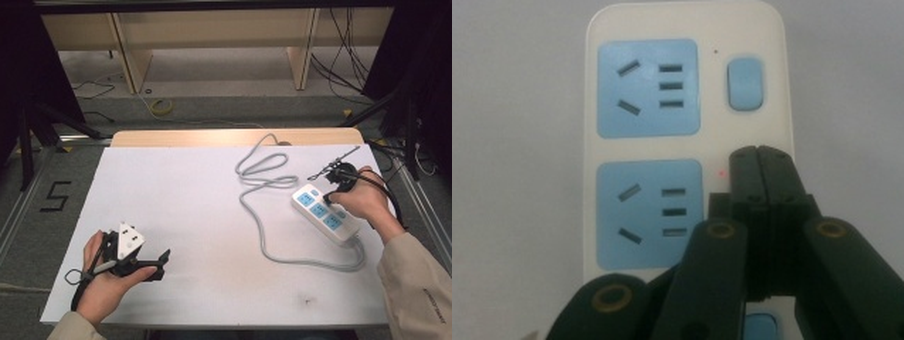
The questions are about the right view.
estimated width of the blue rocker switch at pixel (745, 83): 1.2 centimeters
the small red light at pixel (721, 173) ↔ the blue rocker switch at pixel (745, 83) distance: 3.1 centimeters
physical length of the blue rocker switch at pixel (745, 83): 1.9 centimeters
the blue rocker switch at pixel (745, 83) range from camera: 11.5 centimeters
